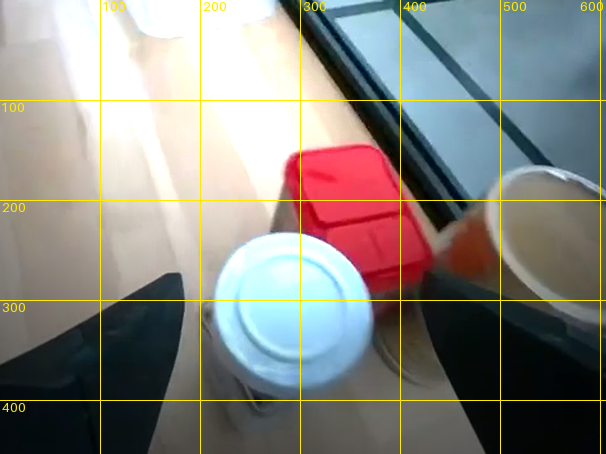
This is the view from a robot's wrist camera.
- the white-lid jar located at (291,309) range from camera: 110 millimeters
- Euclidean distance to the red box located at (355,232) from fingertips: 56 millimeters
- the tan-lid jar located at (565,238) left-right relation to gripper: Right
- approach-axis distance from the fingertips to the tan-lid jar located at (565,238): 28 millimeters
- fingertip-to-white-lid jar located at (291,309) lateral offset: Left by 2 millimeters
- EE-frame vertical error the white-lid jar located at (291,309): Down by 3 millimeters
